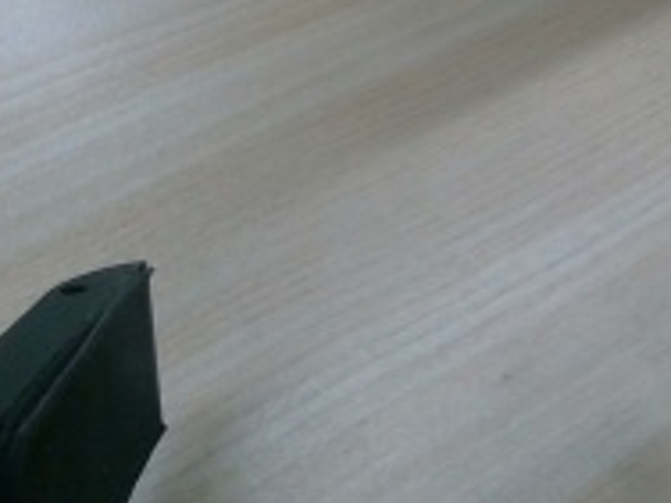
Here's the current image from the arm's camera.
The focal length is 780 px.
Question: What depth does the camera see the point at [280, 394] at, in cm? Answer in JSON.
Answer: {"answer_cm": 12.1}

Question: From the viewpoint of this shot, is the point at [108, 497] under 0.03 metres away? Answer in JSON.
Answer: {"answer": false}

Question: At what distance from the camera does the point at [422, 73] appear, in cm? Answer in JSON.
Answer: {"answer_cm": 15.4}

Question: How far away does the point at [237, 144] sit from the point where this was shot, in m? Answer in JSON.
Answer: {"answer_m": 0.146}

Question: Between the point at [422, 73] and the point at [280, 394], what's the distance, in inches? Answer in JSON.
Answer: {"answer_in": 2.8}

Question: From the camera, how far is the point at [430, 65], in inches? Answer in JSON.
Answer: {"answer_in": 6.1}

